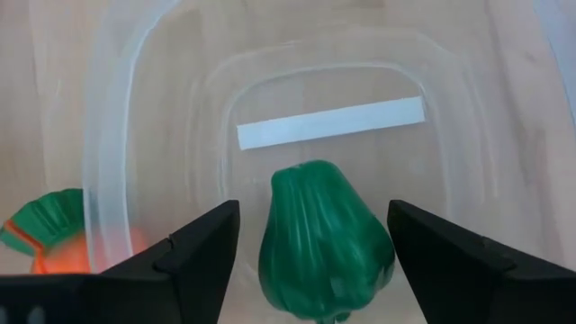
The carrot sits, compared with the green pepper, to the left in the photo.
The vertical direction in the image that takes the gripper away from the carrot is up.
